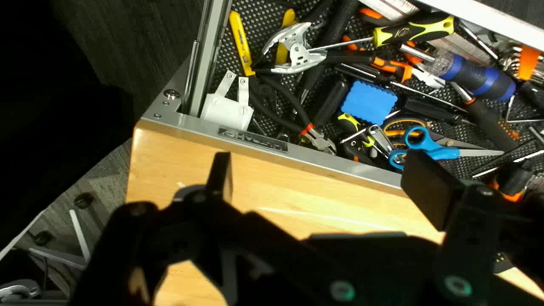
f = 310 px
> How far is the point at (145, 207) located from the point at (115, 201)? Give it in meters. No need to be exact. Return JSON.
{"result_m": 1.71}
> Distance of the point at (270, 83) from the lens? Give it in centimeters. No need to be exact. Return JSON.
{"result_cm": 46}
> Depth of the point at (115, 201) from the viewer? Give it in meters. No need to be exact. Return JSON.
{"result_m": 1.61}
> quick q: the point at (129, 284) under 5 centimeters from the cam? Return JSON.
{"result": false}
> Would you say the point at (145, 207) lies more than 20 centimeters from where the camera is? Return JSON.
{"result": false}
